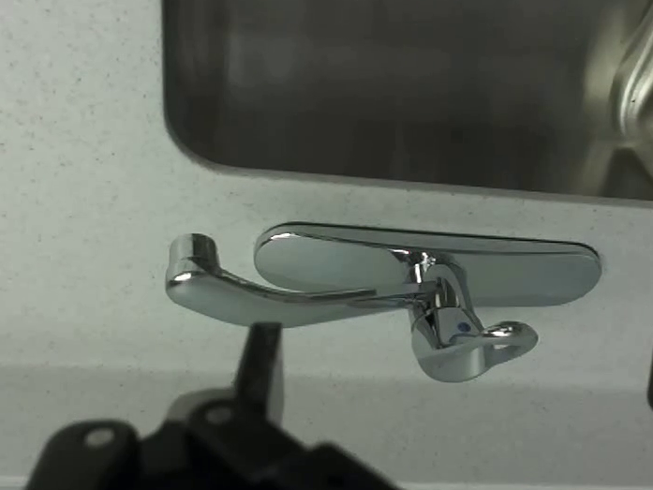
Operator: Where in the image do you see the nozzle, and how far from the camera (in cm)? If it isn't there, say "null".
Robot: (253, 300), 32.0 centimeters
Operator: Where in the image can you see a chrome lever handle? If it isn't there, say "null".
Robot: (453, 362)
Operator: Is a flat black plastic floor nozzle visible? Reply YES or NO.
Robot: NO
